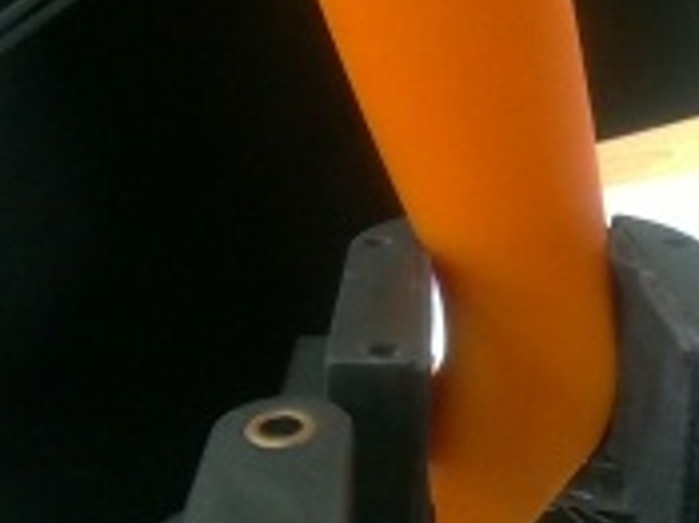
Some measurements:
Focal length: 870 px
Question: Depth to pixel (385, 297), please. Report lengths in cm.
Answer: 8.8cm

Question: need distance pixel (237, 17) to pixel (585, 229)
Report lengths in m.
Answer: 0.791m

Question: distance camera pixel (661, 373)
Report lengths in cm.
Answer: 8.1cm

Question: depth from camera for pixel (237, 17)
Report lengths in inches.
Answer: 33.0in

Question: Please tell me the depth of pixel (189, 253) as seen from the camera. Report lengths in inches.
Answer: 33.0in

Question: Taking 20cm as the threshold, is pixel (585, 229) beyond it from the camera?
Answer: no

